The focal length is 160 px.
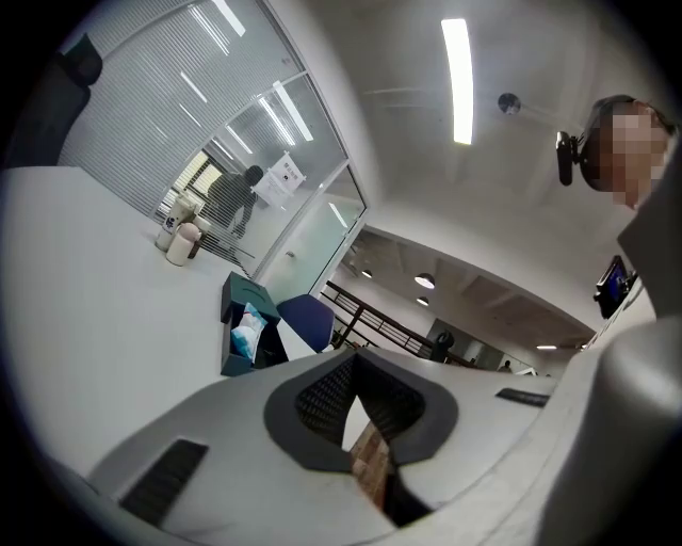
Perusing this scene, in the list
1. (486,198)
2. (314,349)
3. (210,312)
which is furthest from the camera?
(486,198)

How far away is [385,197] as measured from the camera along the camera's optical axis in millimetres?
2834

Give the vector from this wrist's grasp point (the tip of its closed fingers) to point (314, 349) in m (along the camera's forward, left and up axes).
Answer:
(0.855, 0.240, -0.473)

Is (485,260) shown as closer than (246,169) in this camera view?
No

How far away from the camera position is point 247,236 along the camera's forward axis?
4.304 feet

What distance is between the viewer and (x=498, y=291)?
4.007 m

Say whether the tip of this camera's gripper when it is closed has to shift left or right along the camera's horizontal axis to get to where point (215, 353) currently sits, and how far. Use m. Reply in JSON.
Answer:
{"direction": "left", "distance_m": 0.263}

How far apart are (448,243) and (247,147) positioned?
8.382 ft

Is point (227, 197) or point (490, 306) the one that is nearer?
point (227, 197)

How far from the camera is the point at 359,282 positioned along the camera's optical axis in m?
6.603

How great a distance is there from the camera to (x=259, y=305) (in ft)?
1.332

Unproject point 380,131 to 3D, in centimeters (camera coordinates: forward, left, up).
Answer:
(192.4, -44.4, 201.3)

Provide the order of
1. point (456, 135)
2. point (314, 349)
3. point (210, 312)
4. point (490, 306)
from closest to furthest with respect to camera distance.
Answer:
point (210, 312) < point (314, 349) < point (456, 135) < point (490, 306)

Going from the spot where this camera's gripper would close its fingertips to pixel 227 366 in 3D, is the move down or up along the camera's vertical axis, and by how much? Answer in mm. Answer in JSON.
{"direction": "down", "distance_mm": 110}

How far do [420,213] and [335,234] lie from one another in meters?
1.445

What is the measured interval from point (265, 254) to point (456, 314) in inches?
262.91

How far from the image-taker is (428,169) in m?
2.402

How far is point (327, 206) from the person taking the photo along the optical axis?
1.975 metres

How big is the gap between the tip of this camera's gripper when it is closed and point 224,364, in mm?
262

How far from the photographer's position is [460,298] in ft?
18.534

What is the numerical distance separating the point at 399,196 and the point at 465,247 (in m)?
1.484

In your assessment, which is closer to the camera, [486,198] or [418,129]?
[418,129]

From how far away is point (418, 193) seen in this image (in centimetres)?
264.9

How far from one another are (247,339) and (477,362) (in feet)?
25.983

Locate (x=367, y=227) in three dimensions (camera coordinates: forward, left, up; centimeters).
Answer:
(278.0, -29.1, 71.9)

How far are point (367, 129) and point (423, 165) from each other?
125.6cm

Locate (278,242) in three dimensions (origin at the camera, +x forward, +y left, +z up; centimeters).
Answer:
(158.1, 75.1, 26.9)
